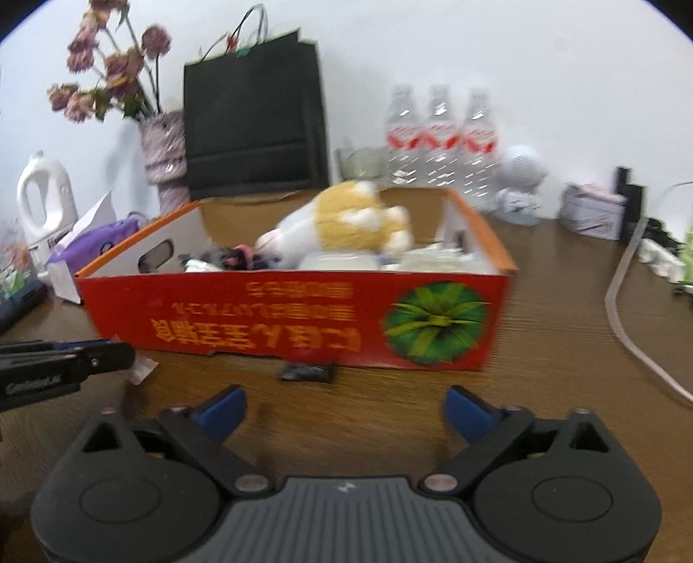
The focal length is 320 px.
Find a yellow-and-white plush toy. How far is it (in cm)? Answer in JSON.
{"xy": [347, 215], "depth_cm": 24.0}
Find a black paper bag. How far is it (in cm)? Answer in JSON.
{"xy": [254, 108], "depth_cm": 44.1}
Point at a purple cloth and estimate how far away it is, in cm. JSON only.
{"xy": [97, 241], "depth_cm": 32.4}
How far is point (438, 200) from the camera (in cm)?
35.1
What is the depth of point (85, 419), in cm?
16.5
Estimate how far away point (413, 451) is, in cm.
15.2
